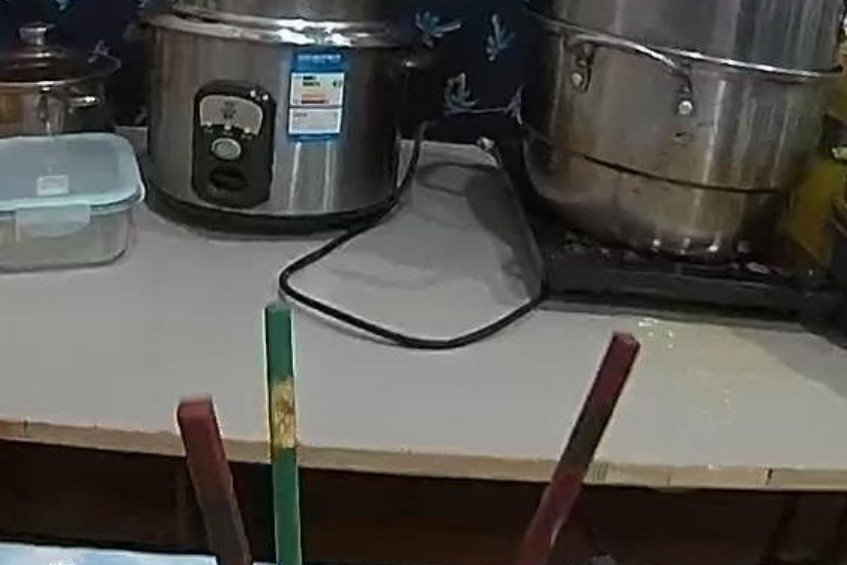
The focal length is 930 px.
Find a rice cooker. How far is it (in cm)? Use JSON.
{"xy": [281, 81], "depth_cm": 74.9}
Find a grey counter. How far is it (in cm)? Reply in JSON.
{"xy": [176, 367], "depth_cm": 61.8}
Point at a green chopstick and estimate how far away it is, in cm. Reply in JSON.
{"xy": [281, 472], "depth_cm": 25.4}
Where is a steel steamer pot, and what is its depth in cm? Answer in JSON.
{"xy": [694, 51], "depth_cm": 64.4}
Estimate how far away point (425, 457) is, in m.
0.546
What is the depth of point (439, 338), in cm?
67.5
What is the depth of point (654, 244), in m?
0.732
